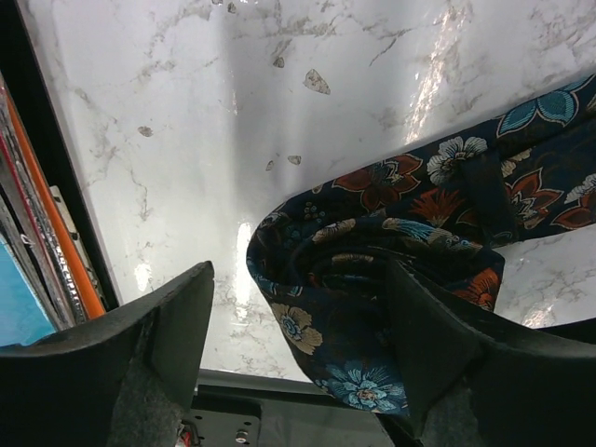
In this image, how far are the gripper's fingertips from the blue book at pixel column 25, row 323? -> around 14.1 cm
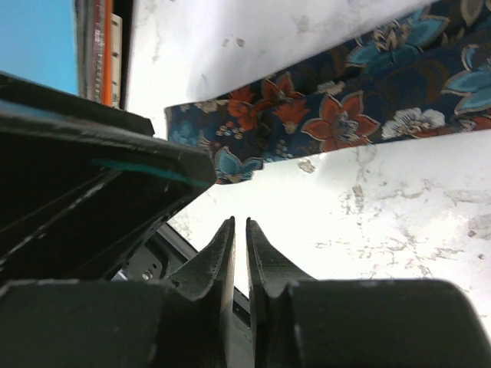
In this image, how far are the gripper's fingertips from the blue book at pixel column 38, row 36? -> around 23.8 cm
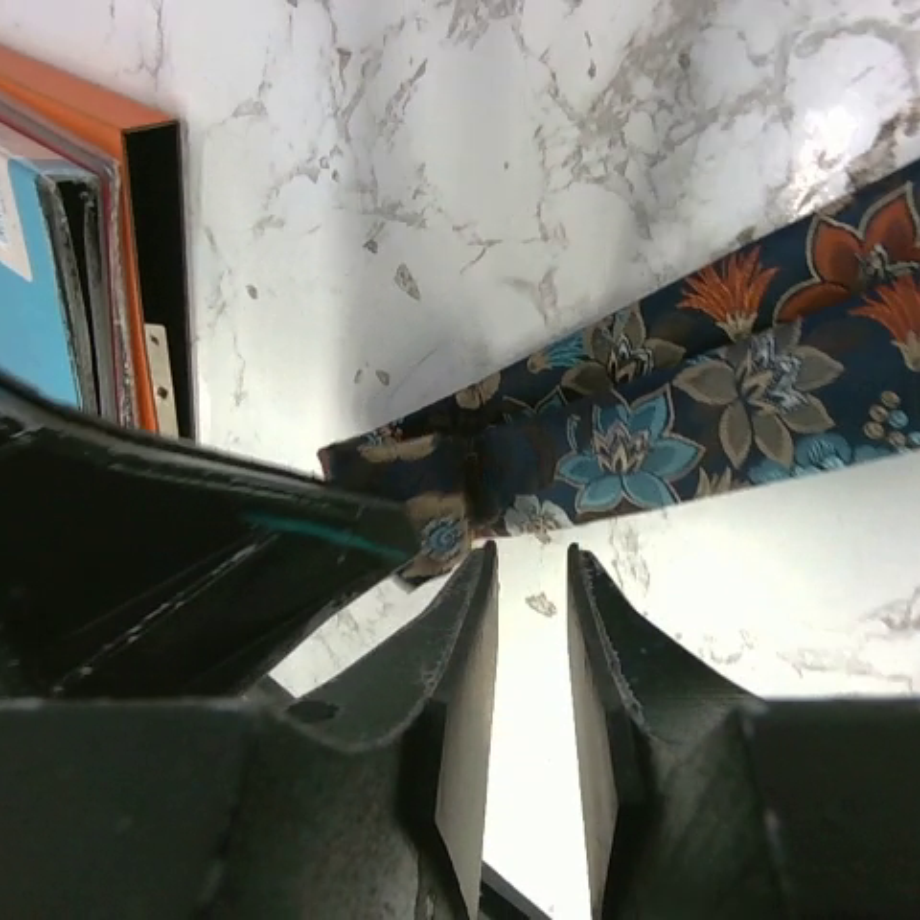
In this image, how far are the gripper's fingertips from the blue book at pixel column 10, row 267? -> around 23.0 cm
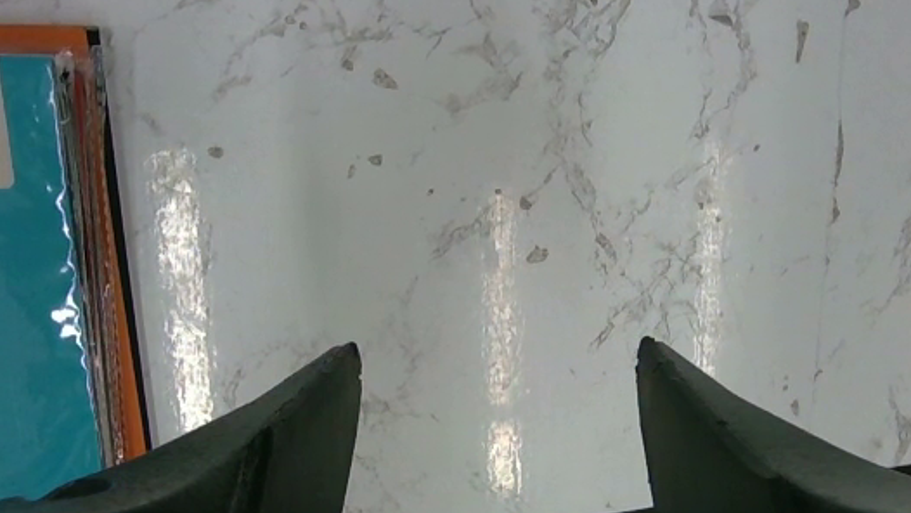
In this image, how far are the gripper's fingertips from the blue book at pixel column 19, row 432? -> around 19.0 cm
